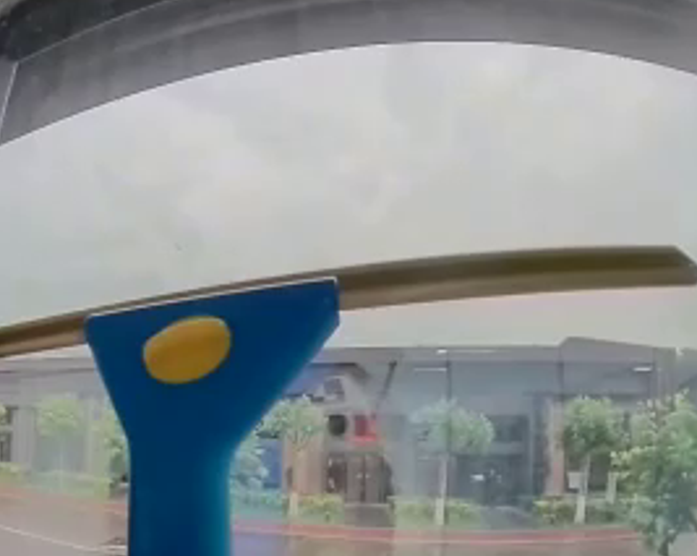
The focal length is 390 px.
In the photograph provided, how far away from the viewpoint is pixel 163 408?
0.273 feet

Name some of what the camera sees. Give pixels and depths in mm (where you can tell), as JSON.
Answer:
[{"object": "squeegee", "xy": [194, 486], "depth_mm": 79}, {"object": "window glass", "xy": [465, 437]}]

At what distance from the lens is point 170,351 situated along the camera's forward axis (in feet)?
0.296

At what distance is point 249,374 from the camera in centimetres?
9.2

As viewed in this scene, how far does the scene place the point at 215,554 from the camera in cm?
7.5

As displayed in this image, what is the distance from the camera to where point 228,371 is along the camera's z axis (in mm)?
91

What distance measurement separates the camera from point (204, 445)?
83 mm

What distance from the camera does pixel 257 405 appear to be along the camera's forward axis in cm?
9.1

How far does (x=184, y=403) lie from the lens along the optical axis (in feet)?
0.280
